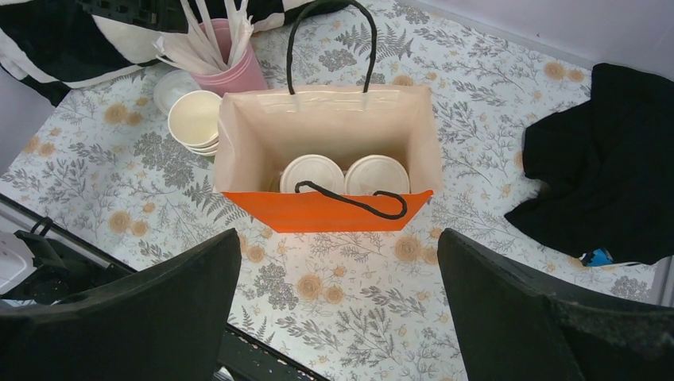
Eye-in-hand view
**Question:** left or right of the jaws: the round white plastic lid located at (315, 168)
Use a full sentence.
**Answer:** For the round white plastic lid located at (315, 168), it's left.

**Question:** Advance the TCP 16 cm along its approach direction: would it remain short of the round white plastic lid located at (315, 168)? True or false?
**Answer:** True

**Question:** Distance the end effector must still advance to draw level with the paper bag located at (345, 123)? In cm, please. Tell me briefly.
**Answer:** The paper bag is 26.2 cm ahead.

**Question:** What's the horizontal offset of the paper bag from the tool tip in this view? In cm, please. Tell me briefly.
**Answer:** From here, 0.7 cm right.

